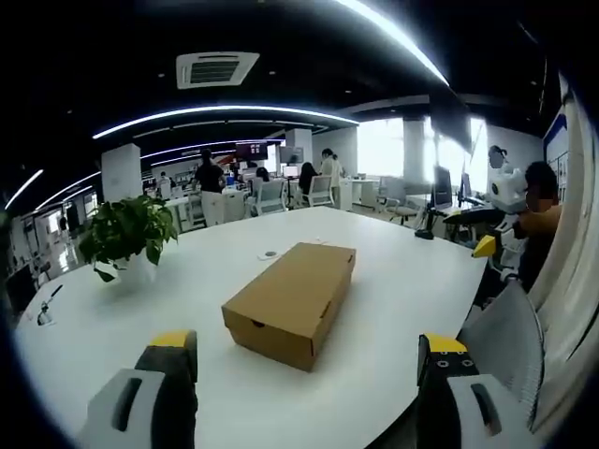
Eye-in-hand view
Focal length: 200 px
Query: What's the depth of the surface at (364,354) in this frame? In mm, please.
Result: Close to 291 millimetres.
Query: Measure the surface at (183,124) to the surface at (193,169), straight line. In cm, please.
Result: 197.0 centimetres
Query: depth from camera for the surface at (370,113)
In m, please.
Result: Around 4.215 metres.
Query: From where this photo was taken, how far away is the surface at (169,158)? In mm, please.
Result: I'd say 4748 millimetres.
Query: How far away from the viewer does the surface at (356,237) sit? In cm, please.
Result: I'd say 82.4 centimetres.
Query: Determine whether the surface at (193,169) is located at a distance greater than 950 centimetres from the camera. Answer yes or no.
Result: no
